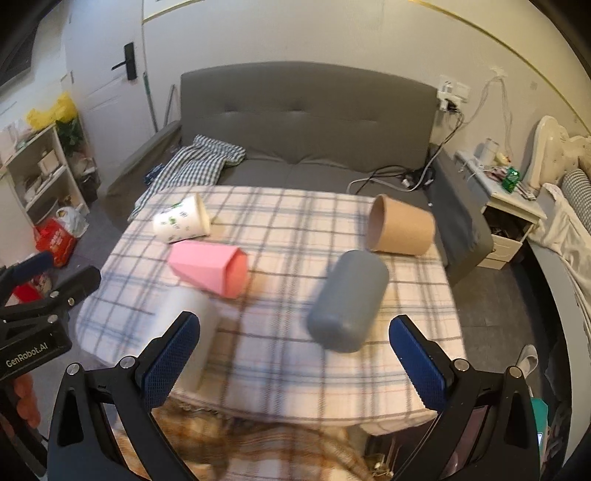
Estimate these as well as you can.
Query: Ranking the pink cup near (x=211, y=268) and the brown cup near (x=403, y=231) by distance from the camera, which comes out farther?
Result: the brown cup
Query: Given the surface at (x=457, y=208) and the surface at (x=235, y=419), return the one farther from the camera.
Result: the surface at (x=457, y=208)
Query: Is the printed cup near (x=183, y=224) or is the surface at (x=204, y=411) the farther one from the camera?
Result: the printed cup near (x=183, y=224)
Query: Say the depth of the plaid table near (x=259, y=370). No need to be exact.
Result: 0.22 metres
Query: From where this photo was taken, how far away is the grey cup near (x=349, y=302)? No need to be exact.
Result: 0.22 metres
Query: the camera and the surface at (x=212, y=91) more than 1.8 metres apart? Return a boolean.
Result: false
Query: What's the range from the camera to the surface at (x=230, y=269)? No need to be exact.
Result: 0.25 metres
